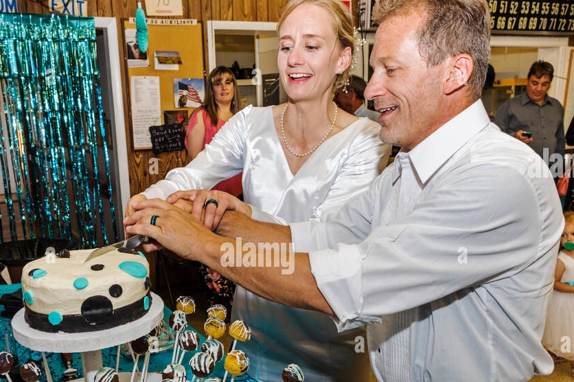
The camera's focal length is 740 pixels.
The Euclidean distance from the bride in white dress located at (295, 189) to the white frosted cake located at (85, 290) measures 77.2 cm.
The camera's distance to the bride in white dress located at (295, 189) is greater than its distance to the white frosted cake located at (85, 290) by 63.9 cm.
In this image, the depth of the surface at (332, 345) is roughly 182.7 cm.
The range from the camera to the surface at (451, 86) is 117.3 cm.
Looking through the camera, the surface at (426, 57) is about 115.4 cm away.
